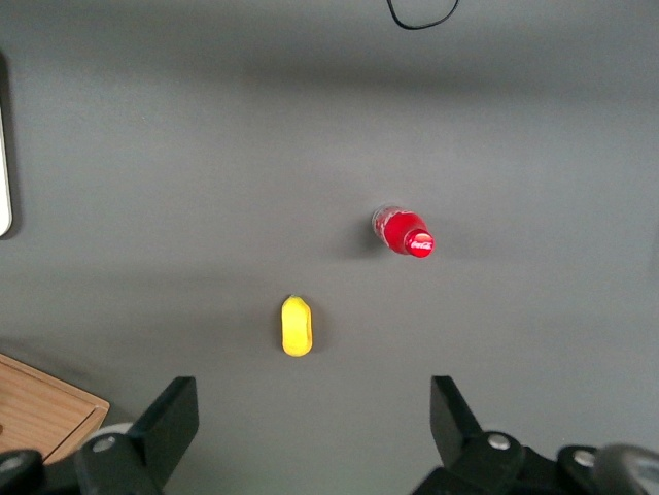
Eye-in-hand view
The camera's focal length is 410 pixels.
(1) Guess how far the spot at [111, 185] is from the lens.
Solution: about 57.1 cm
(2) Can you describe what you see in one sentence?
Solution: A red bottle and a small yellow object are on a plain grey surface, with a wooden item at the lower left and the black fingers of my gripper along the bottom edge.
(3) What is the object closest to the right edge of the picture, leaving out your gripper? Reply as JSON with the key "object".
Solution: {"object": "bottle"}
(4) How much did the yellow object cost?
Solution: I can't tell from the photo what the yellow object cost.
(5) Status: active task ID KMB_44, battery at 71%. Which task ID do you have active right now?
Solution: My active task ID is KMB_44.
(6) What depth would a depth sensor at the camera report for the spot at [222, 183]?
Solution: about 57.7 cm
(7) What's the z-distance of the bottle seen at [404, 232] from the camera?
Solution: about 46.1 cm
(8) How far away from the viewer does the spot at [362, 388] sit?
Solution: about 64.9 cm
